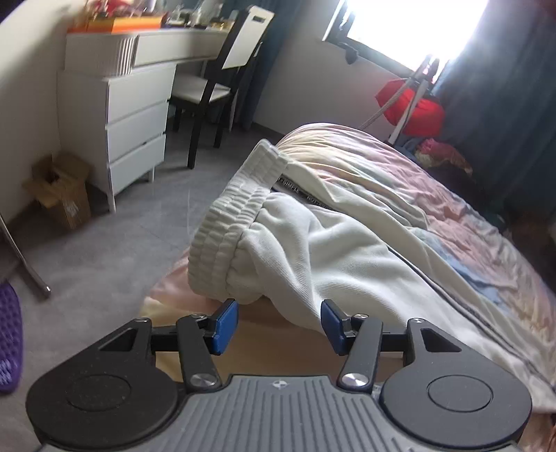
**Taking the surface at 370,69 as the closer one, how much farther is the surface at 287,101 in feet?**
1.1 ft

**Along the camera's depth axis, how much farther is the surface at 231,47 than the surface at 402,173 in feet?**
1.1 ft

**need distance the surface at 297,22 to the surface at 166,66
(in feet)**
3.7 ft

